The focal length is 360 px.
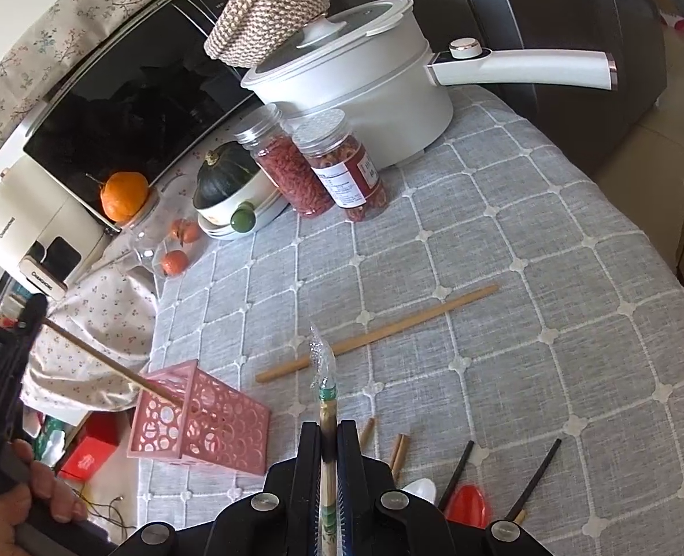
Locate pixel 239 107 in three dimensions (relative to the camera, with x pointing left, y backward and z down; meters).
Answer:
(0.175, -0.561, -0.308)

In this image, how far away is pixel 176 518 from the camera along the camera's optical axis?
27.6cm

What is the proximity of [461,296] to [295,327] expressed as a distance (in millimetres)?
163

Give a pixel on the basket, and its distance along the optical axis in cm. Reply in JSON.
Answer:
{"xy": [207, 426], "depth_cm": 23.2}

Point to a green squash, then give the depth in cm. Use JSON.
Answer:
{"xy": [224, 177], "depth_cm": 44.8}

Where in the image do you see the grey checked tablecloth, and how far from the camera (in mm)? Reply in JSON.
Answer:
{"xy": [559, 280], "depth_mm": 247}

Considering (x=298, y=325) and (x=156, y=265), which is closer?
(x=298, y=325)

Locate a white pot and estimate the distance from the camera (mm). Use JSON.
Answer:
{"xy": [362, 102], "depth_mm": 347}

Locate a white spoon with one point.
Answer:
(420, 492)

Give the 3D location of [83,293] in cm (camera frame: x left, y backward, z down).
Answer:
(50.5, -56.7, 0.8)

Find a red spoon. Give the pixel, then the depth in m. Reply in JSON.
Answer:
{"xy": [470, 503], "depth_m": 0.178}

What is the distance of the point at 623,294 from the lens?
0.693ft

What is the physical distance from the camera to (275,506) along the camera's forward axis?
68 mm

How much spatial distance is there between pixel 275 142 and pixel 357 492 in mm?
366

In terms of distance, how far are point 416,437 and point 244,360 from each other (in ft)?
0.66

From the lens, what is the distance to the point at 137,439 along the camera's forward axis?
234 millimetres

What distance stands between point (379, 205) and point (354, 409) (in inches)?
8.69

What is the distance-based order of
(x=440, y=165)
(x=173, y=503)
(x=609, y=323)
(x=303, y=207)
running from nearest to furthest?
(x=609, y=323), (x=173, y=503), (x=440, y=165), (x=303, y=207)

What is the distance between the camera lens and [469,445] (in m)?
0.21

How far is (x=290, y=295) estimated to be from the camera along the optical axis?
1.254 ft

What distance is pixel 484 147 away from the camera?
37.6cm

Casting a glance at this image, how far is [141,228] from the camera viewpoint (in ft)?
1.59

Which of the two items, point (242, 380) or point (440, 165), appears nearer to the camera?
point (242, 380)
